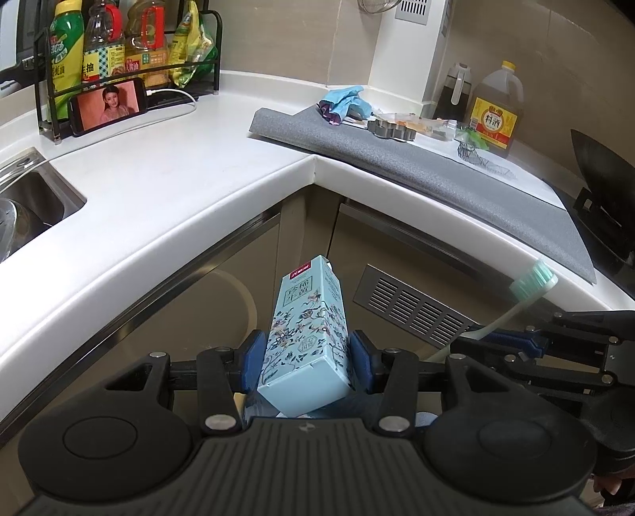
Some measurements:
For the surface at (x=198, y=104) and the surface at (x=489, y=206), how much farther from the camera is the first? Give it in m. No need to be exact.
0.25

In this picture, how far from the camera is the surface at (x=193, y=207)? Give it in m. No need to be exact.
0.25

Estimate depth: the surface at (x=359, y=206). Give it in m. No need to be exact.
0.43

